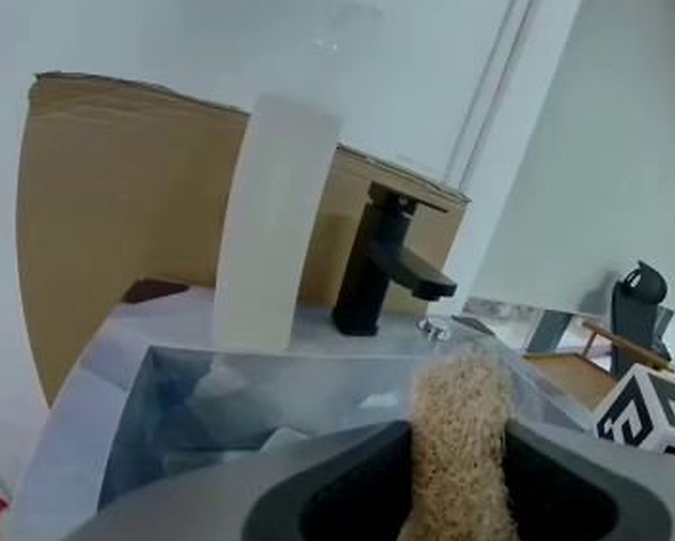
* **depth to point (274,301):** 25.5 cm
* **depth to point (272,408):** 29.2 cm
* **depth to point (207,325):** 28.7 cm
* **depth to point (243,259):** 23.5 cm
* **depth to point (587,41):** 52.0 cm
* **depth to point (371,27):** 33.2 cm
